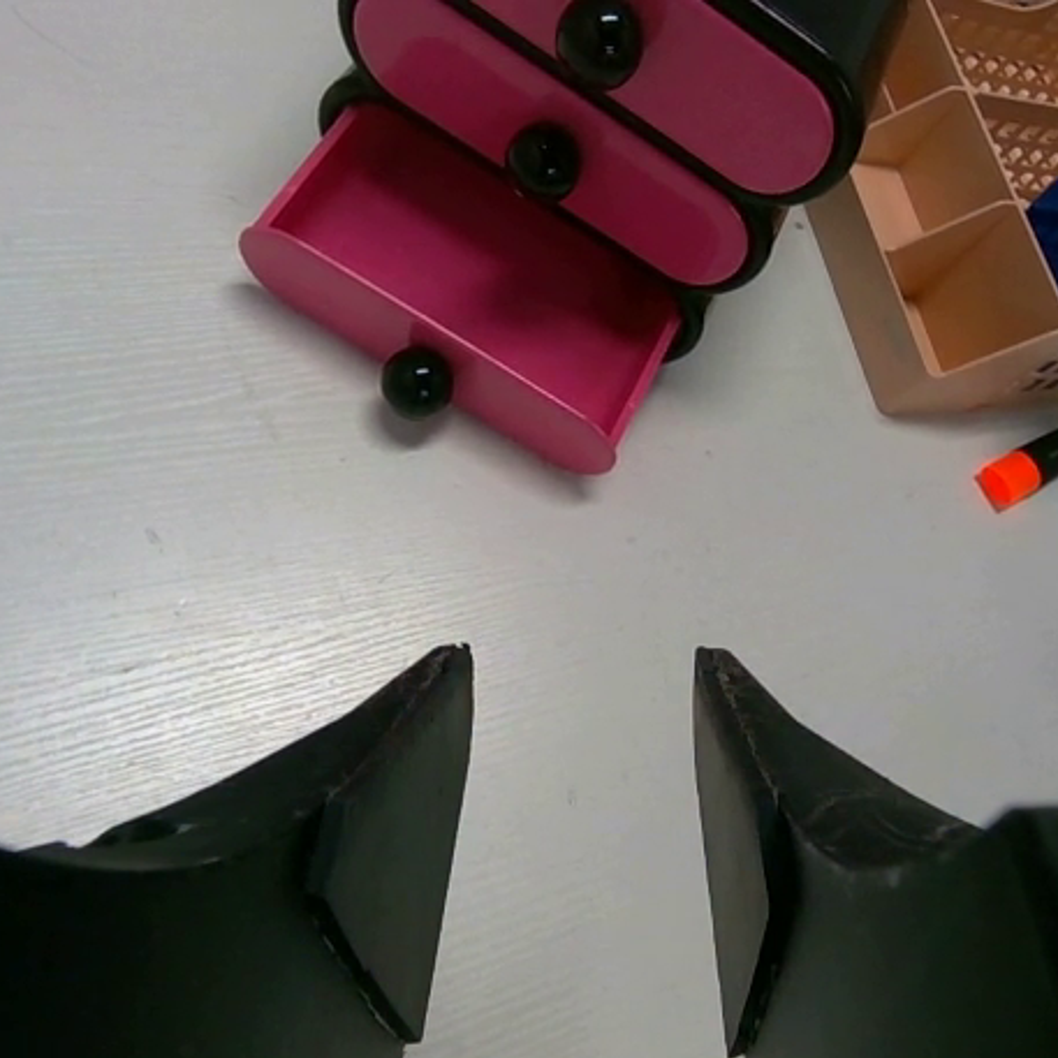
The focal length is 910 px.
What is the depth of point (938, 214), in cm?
54.5
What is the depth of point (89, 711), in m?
0.311
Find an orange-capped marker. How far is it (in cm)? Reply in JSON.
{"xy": [1008, 480], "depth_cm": 52.6}
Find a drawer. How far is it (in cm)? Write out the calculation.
Position in the image: (566, 151)
Opposite edges: (524, 190), (582, 99)
Apparent size = √((582 − 524)² + (190 − 99)²) = 108 px
Actual size ≈ 4.0 cm
Distance from the camera = focal length × actual size / apparent size = 910 × 4.0 / 108 = 33.7 cm
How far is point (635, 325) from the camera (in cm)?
44.4
